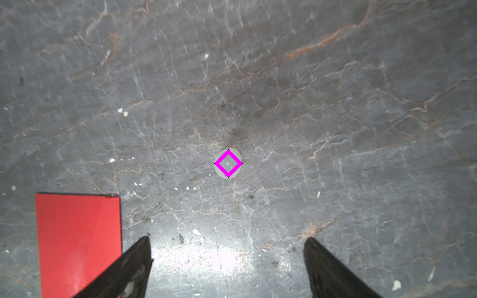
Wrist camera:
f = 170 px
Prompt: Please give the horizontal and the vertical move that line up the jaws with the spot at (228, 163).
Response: right by 0.2 cm; up by 0.1 cm

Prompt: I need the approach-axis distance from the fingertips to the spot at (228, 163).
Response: 8.2 cm

